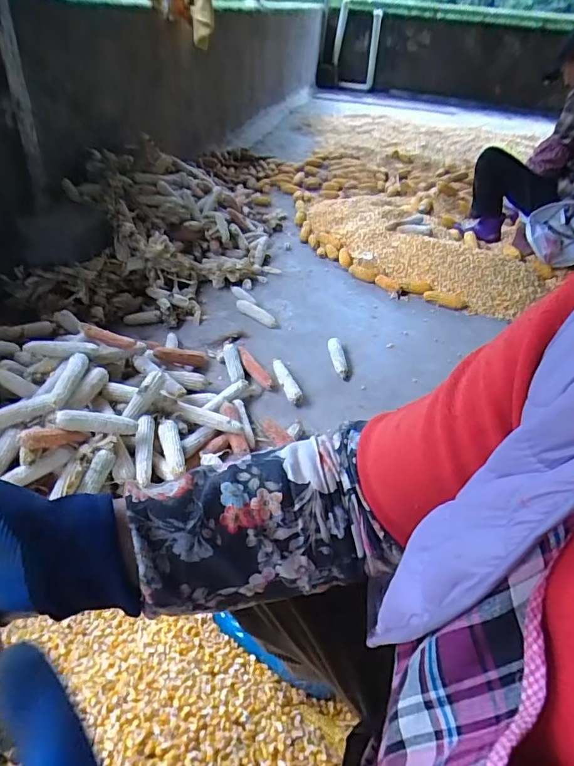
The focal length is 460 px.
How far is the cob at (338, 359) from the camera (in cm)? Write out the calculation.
Edges: (332, 337), (345, 380)
Physical size ~ 13.9 cm
Size in the image = sqrt((345 - 332)**2 + (380 - 337)**2) = 45 px
Depth = focal length * physical size / size in the image = 460 * 13.9 / 45 = 142.1 cm
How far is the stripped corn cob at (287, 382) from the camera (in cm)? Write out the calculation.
Edges: (274, 359), (299, 404)
Physical size ~ 14.7 cm
Size in the image = sqrt((299 - 274)**2 + (404 - 359)**2) = 51 px
Depth = focal length * physical size / size in the image = 460 * 14.7 / 51 = 132.6 cm
